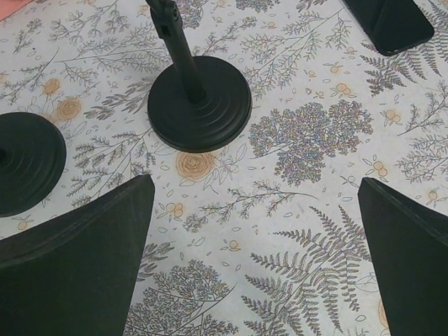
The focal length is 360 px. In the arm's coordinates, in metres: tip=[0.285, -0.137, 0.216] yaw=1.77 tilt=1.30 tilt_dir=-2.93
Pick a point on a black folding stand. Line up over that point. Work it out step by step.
Black folding stand: pixel (9, 157)
Where the gripper would land: (268, 250)
Gap right in the image ≈ -0.262 m
Gap up in the image ≈ 0.089 m
Image right, in the arm's axes = (cos(yaw), sin(yaw)) = (cos(1.77), sin(1.77)) = (-0.198, 0.980)
Image up, in the arm's axes = (-sin(yaw), cos(yaw)) = (-0.980, -0.198)
Move = gap right × image right + gap up × image up = -0.262 × (-0.198, 0.980) + 0.089 × (-0.980, -0.198) = (-0.035, -0.274) m
Target = tip + move = (0.285, -0.137) + (-0.035, -0.274) = (0.250, -0.411) m
Length of the move = √((-0.035)² + (-0.274)²) = 0.276 m
Lined up before moving (within 0.02 m)? 0.276 ≥ 0.02, so no
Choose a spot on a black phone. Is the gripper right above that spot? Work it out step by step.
Black phone: pixel (396, 24)
Where the gripper would land: (268, 250)
Gap right in the image ≈ 0.152 m
Gap up in the image ≈ 0.253 m
Image right, in the arm's axes = (cos(yaw), sin(yaw)) = (cos(1.77), sin(1.77)) = (-0.198, 0.980)
Image up, in the arm's axes = (-sin(yaw), cos(yaw)) = (-0.980, -0.198)
Move = gap right × image right + gap up × image up = 0.152 × (-0.198, 0.980) + 0.253 × (-0.980, -0.198) = (-0.278, 0.099) m
Target = tip + move = (0.285, -0.137) + (-0.278, 0.099) = (0.007, -0.038) m
Length of the move = √((-0.278)² + 0.099²) = 0.295 m
Lined up (within 0.02 m)? 0.295 ≥ 0.02, so no
